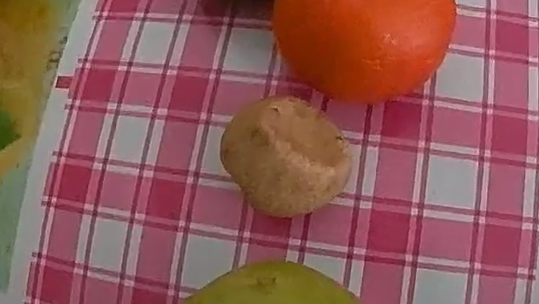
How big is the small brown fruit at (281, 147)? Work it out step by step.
Real span ≈ 2.4 cm
Edges: (251, 104), (322, 206)
Apparent span = √((322 − 251)² + (206 − 104)²) = 124 px
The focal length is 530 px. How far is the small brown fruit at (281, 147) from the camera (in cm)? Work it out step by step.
Depth = focal length × real span ÷ apparent span = 530 × 2.4 ÷ 124 = 10.3 cm
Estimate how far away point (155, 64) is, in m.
0.126
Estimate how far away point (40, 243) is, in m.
0.115
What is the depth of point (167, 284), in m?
0.113
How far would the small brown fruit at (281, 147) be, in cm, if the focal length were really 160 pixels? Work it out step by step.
Depth = focal length × real span ÷ apparent span = 160 × 2.4 ÷ 124 = 3.1 cm
